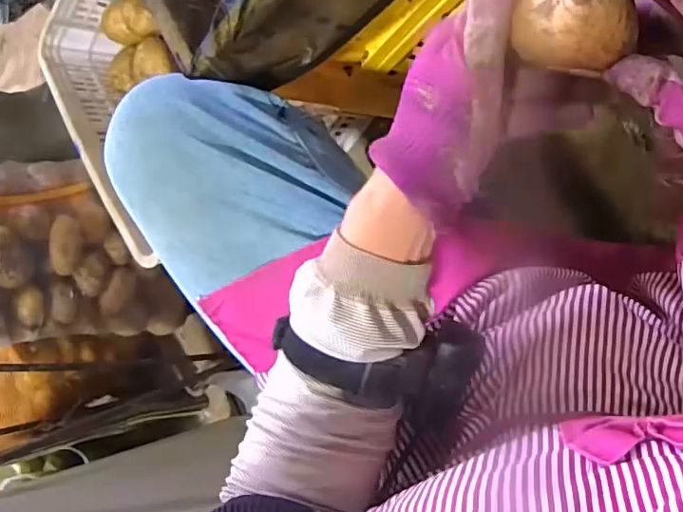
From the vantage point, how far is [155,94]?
15.96 inches

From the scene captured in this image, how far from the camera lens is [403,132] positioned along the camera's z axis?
280 mm

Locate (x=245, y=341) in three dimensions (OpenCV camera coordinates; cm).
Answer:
(-7.4, 6.4, 43.5)

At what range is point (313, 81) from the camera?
1.949 feet

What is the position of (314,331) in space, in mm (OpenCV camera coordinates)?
(-15, 41, 319)

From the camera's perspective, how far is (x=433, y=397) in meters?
0.348

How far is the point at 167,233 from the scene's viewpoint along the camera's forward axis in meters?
0.421

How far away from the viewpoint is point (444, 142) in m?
0.271

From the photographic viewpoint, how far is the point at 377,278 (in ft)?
1.014

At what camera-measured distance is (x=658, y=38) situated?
262 millimetres

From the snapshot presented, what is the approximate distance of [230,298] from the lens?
414 millimetres

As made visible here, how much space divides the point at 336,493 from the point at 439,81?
244 millimetres

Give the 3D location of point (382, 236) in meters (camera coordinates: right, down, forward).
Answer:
(0.021, -0.010, 0.300)
